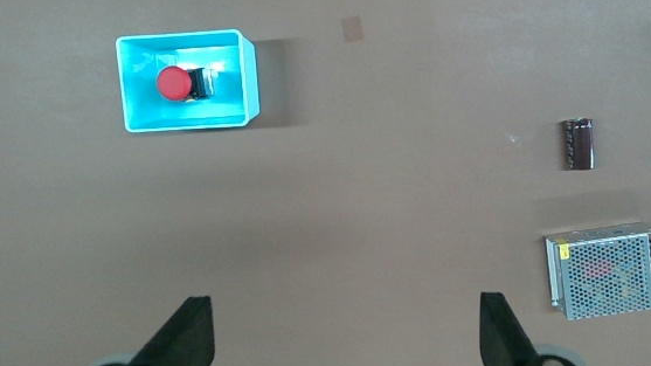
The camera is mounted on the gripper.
The red button at (173, 82) sideways from the fingers: how far in centimeters? Answer: left 21.7
Check the wrist cam and decide if the hand goes up or down to aim at the red button at (173, 82). Answer: up
Along the approach direction, how far must the gripper still advance to reach the red button at (173, 82) in centimeters? Answer: 34.6
